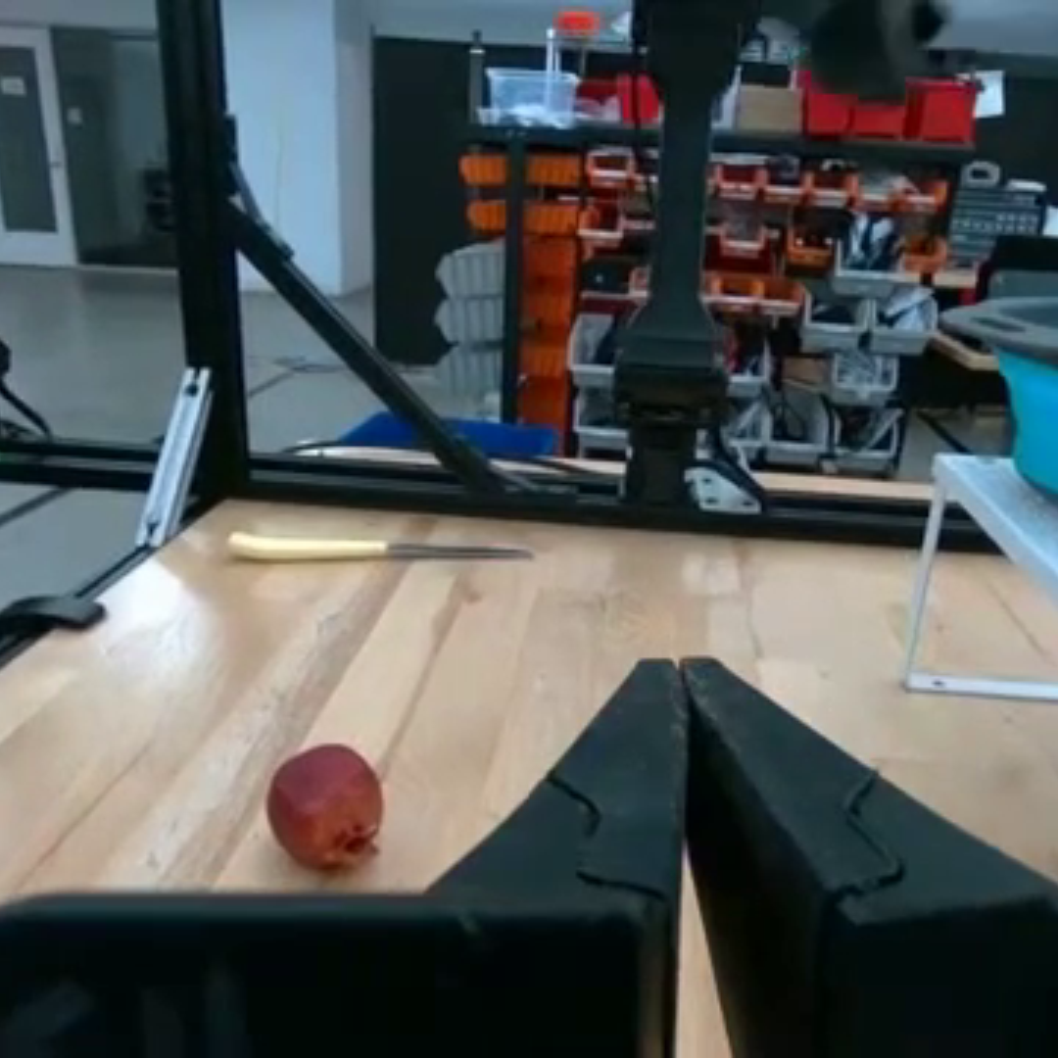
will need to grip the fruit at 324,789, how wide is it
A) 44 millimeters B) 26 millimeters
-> A
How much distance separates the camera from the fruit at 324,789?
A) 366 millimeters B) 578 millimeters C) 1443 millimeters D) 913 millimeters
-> A
